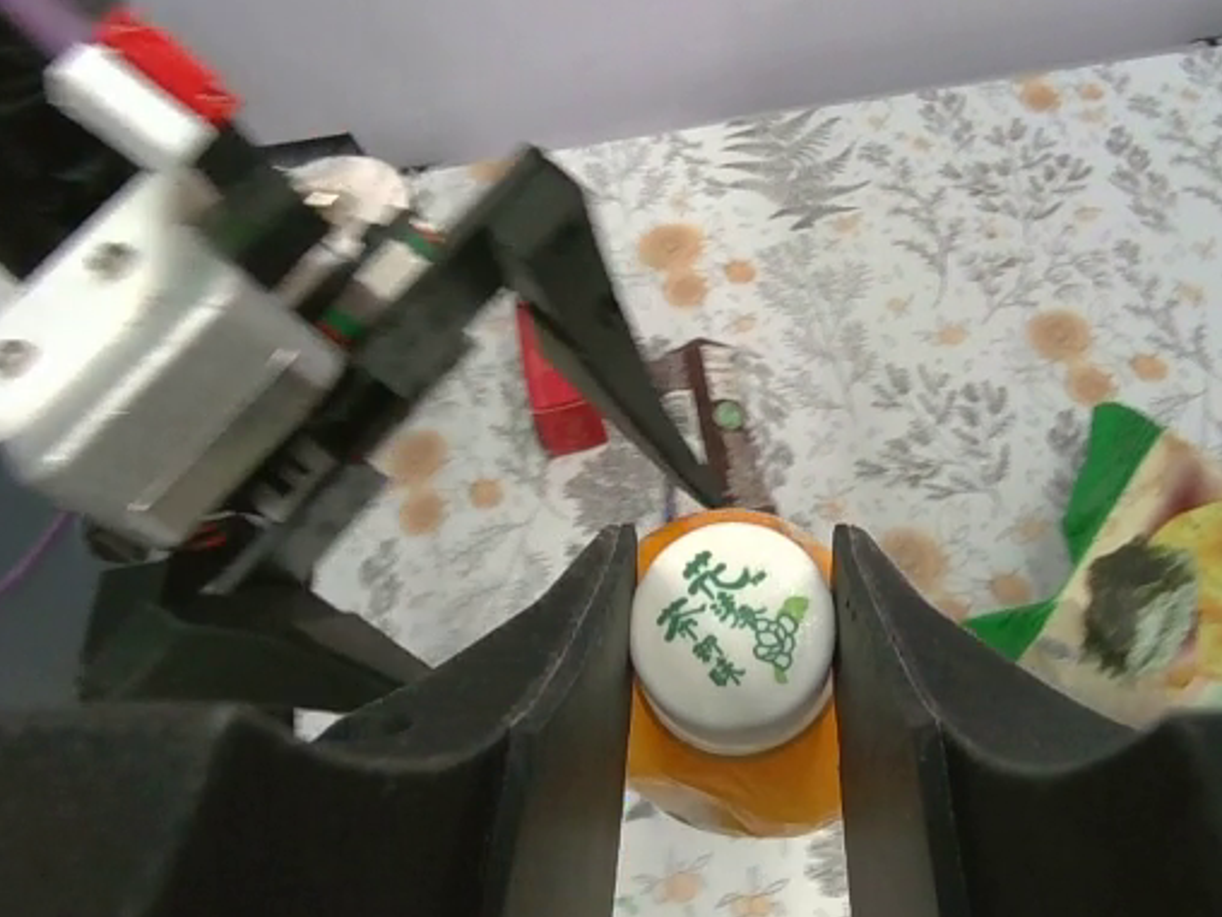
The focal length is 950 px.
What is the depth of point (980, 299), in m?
0.606
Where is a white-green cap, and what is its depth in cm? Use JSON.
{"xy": [732, 634], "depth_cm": 12.9}
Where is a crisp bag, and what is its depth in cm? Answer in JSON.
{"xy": [1203, 598], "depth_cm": 38.2}
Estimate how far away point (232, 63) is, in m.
0.676
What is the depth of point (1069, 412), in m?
0.556
